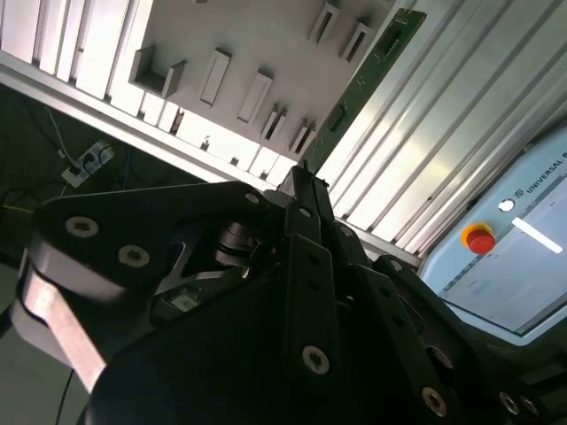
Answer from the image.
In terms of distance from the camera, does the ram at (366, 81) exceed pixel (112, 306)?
yes
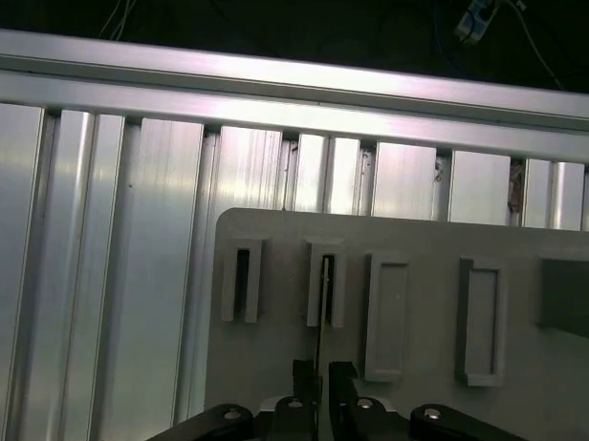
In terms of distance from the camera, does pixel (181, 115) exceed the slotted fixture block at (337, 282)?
yes
